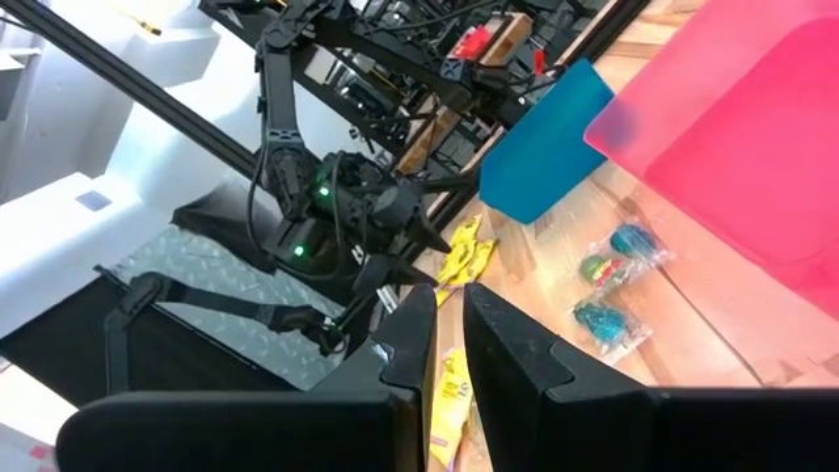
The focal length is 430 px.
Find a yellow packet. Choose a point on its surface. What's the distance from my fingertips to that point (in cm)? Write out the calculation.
Where the fingertips would meet: pixel (459, 307), depth ≈ 10.9 cm
Yellow packet: pixel (479, 262), depth ≈ 55.9 cm
Ahead = object depth − fingertip depth = 55.9 − 10.9 = 45.0 cm
Right of the fingertips ≈ 6.9 cm
Down from the fingertips ≈ 1.8 cm
Straight-line distance = √(ahead² + right² + down²) = √(45.0² + 6.9² + 1.8²) = 45.6 cm
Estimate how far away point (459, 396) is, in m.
0.393
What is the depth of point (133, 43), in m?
2.656
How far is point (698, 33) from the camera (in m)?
0.345
